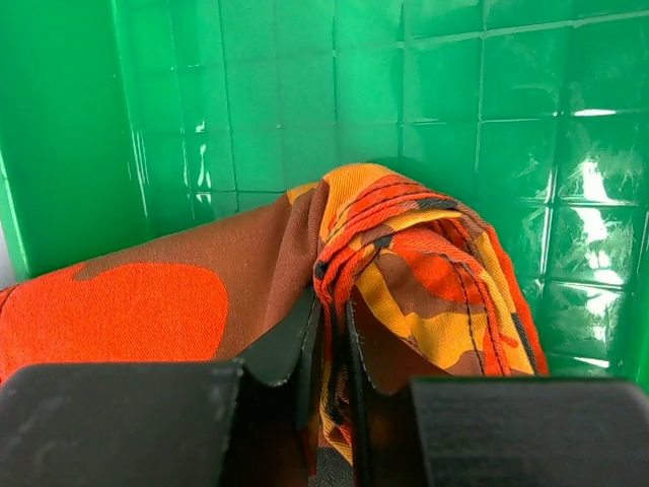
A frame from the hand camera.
### Identify whichever of the green bin at 304,81 and the surface at 164,115 lies farther from the camera.
the surface at 164,115

### Compute the depth of the surface at 515,23 in camera coordinates. In centimeters, please.
12.0cm

### Report the depth value at the surface at 96,249. In centimeters, please.
17.9cm

### How far away does the surface at 33,241 sit from the point where this was shot? In centimeters, please.
15.4cm

### How far off is the green bin at 304,81 from the surface at 515,23? In centimeters, please.
7.4cm

### How far does the surface at 101,338 lie from the point of view of this shot? In centimeters, please.
13.1cm

### Any idea how far the surface at 203,199 is from the surface at 164,115? In centimeters, please.
4.2cm

